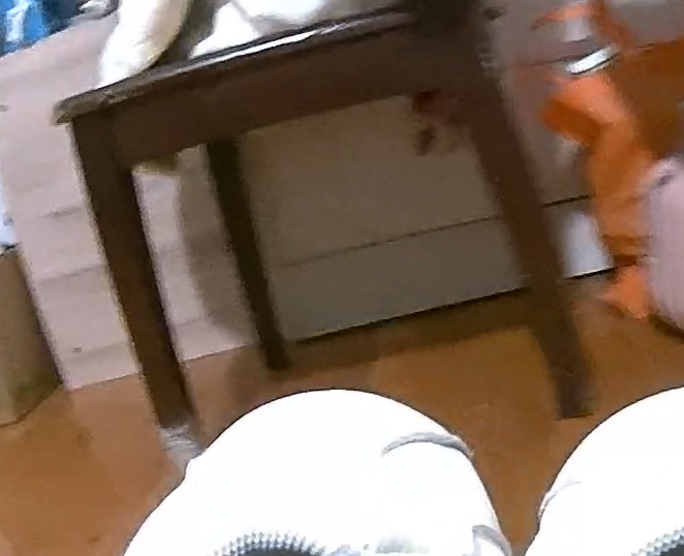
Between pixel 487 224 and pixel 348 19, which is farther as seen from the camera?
pixel 487 224

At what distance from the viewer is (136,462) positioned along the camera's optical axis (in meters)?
0.87

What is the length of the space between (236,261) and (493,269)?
39.9 cm

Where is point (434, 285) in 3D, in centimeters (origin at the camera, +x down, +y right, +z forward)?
(1.2, 14.5, 120.8)

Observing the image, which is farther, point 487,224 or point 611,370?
point 487,224

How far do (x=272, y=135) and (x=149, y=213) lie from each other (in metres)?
0.28

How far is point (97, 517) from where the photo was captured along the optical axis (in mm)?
757

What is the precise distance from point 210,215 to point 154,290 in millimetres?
453

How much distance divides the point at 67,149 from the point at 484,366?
2.724 ft

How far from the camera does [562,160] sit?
3.471 ft

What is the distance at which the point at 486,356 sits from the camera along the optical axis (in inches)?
35.70

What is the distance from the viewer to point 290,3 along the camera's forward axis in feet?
2.42

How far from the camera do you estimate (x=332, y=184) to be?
3.863 ft

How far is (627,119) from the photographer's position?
0.94m

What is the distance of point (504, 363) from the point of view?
870mm

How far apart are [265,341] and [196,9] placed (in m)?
0.51

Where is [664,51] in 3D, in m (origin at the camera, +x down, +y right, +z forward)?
(-0.319, 0.423, 0.955)

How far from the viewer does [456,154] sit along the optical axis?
114.0 centimetres

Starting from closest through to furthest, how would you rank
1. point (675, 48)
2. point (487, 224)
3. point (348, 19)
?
point (348, 19)
point (675, 48)
point (487, 224)

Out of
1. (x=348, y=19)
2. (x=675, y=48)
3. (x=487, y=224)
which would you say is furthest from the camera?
(x=487, y=224)

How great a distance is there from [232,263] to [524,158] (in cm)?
54.7

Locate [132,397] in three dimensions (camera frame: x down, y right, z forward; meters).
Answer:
(0.167, -0.313, 1.105)
